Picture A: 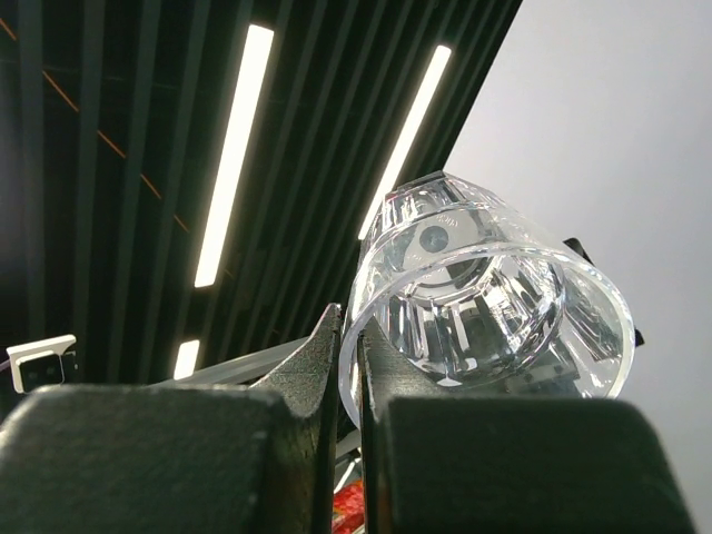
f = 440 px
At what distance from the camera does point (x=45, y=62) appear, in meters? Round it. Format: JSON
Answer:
{"value_m": 1.3}
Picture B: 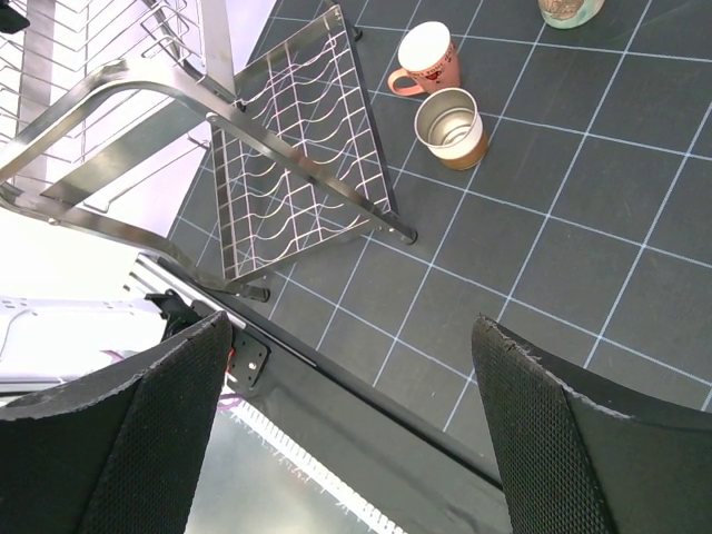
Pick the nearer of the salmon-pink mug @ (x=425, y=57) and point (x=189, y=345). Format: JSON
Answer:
{"value": "point (x=189, y=345)"}
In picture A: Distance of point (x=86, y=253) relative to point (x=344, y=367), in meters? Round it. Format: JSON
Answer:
{"value_m": 1.9}
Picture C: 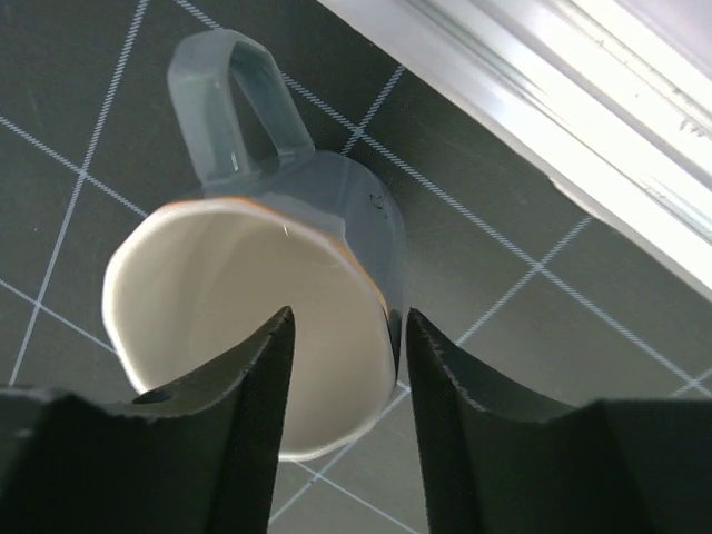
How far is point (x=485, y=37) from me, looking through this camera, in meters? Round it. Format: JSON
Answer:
{"value_m": 0.2}
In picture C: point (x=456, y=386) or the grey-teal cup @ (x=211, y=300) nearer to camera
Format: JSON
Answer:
{"value": "point (x=456, y=386)"}
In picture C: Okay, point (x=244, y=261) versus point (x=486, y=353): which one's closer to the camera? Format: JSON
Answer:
{"value": "point (x=244, y=261)"}
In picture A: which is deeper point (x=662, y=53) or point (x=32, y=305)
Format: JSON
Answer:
{"value": "point (x=32, y=305)"}
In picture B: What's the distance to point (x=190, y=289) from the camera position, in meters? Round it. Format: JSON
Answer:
{"value_m": 0.8}
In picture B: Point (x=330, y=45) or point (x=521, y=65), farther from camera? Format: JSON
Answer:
{"value": "point (x=330, y=45)"}
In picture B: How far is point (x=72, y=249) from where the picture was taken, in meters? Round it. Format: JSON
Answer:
{"value_m": 0.8}
